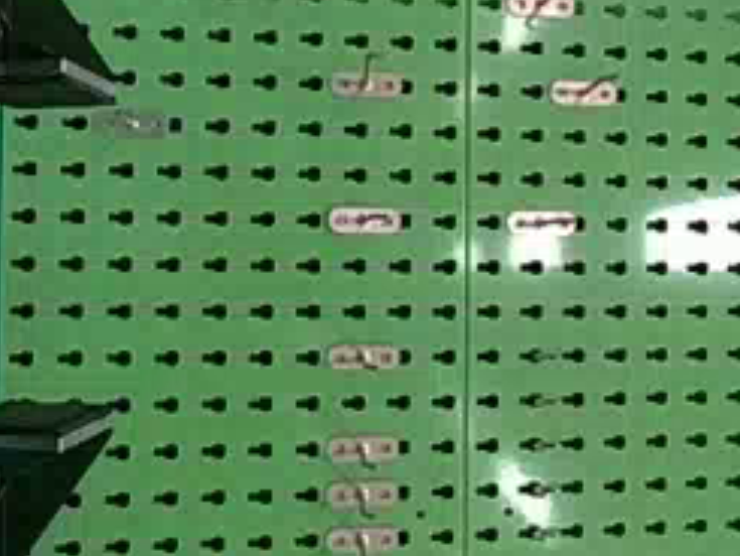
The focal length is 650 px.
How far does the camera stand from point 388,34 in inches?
27.76

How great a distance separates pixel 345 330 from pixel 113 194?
0.929ft

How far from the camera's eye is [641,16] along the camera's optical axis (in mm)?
723

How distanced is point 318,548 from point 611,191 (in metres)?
0.506

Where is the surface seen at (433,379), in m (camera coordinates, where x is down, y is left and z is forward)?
(0.109, -0.070, 0.712)

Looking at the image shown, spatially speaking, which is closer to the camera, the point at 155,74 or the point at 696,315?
the point at 155,74

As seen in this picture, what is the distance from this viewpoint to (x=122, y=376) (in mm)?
690

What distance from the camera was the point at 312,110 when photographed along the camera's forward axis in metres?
0.703

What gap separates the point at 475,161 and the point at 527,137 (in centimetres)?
7.6

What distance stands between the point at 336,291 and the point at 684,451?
43.3 cm

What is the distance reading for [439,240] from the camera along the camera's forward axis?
0.712 meters

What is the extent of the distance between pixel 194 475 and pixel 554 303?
42.8 centimetres

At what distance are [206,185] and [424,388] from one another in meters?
0.319

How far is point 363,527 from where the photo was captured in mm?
710

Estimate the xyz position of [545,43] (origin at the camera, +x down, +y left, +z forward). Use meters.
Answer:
(-0.264, -0.198, 0.716)

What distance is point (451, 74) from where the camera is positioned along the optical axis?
71.2cm

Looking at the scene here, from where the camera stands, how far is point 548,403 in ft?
2.374

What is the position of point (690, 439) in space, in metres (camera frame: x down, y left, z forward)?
(0.185, -0.366, 0.737)

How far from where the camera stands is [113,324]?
68.9 centimetres
